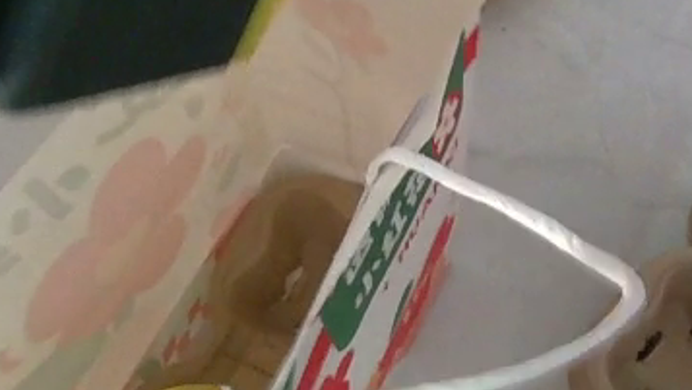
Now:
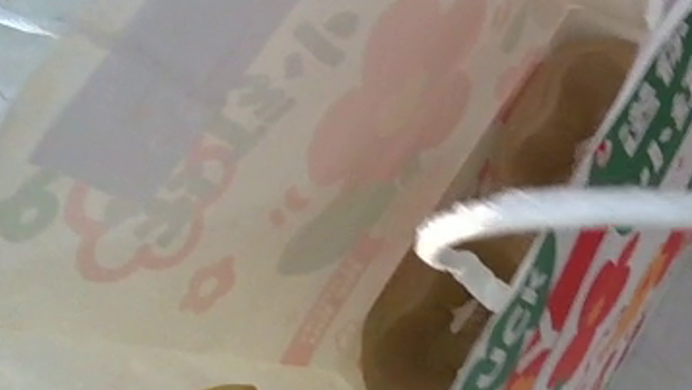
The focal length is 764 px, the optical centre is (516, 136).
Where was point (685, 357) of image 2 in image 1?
out of view
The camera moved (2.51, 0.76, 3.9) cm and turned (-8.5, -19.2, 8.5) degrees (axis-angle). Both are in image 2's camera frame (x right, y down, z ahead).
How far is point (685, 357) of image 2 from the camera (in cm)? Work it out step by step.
Same point in image 1: out of view, so can't triangulate
Depth by eye ≈ 37.2 cm
